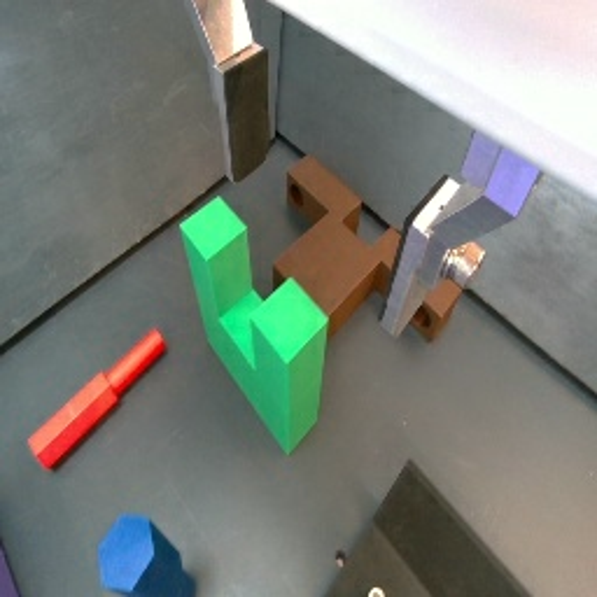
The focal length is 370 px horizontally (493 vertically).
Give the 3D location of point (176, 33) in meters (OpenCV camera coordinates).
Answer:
(-0.112, -0.196, 0.353)

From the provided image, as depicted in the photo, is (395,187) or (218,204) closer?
(218,204)

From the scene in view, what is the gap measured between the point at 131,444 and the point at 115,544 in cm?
13.0

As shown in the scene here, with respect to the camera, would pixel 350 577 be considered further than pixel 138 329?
No

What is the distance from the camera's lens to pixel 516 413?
0.906ft

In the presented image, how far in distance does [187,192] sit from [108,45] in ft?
0.381

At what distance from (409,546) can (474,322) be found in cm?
16.1

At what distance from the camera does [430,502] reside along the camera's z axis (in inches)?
8.42

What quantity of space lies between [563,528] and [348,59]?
31.8 centimetres

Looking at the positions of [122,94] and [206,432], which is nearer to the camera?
[206,432]

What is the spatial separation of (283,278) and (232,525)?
142 millimetres

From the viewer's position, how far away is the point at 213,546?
0.234 metres

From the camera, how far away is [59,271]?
31.3cm

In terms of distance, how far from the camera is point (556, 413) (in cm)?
27.6

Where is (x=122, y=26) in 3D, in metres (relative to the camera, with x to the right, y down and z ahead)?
(-0.153, -0.186, 0.327)

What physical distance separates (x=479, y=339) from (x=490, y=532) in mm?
117

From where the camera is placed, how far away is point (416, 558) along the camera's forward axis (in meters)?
0.220

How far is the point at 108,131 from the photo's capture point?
1.077 feet

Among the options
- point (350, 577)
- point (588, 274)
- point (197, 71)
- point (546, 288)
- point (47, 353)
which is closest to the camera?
point (350, 577)

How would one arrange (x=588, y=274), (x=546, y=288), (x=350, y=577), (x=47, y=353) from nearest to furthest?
(x=350, y=577)
(x=588, y=274)
(x=546, y=288)
(x=47, y=353)

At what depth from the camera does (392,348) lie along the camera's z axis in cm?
30.2

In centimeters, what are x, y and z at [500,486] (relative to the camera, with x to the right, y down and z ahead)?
(14.5, 9.7, 25.2)

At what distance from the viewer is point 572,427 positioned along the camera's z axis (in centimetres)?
27.1
